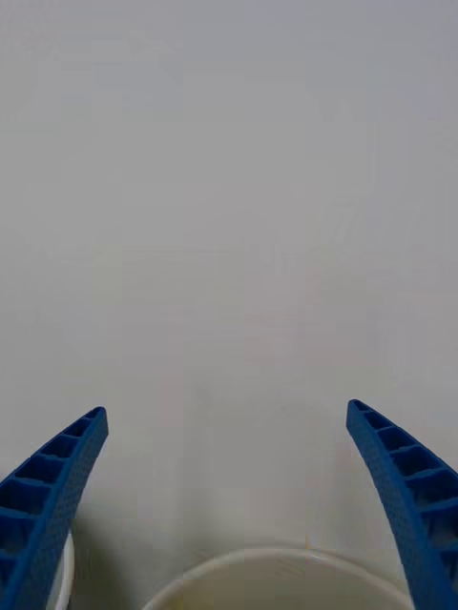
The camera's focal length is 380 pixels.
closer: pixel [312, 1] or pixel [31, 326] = pixel [312, 1]
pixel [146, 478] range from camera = 26.8 centimeters
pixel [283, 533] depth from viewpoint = 24.7 centimeters
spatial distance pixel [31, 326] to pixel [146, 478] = 13.8 centimeters
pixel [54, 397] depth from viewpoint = 27.6 centimeters
